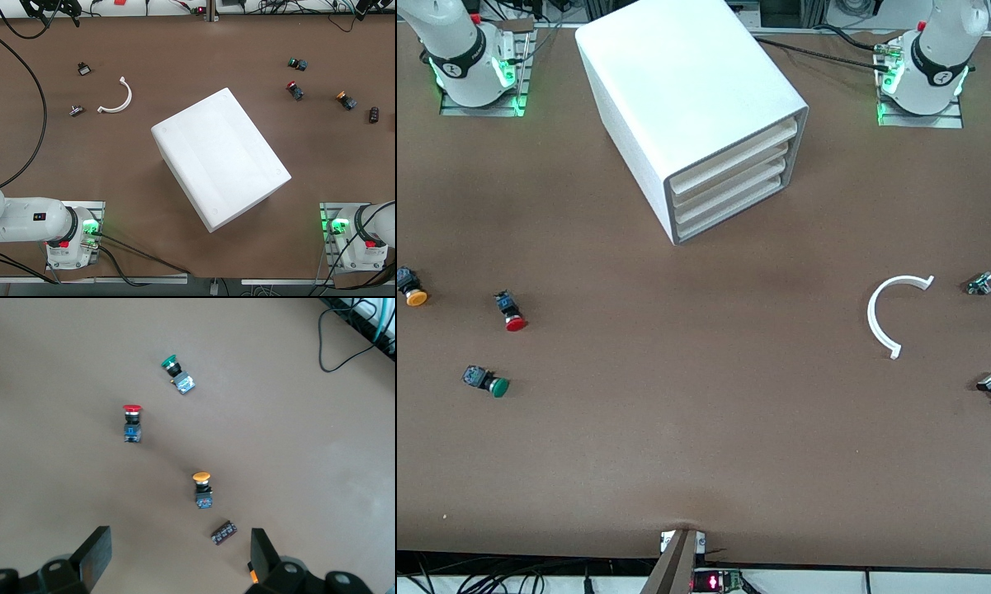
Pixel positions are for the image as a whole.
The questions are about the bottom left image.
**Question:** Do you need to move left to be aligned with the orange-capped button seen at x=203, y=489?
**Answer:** no

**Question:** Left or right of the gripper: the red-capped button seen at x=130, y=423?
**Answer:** left

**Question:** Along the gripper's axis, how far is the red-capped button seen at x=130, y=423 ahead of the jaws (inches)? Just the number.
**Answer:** 14.1

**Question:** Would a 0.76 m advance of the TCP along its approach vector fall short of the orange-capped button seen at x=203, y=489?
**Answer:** no

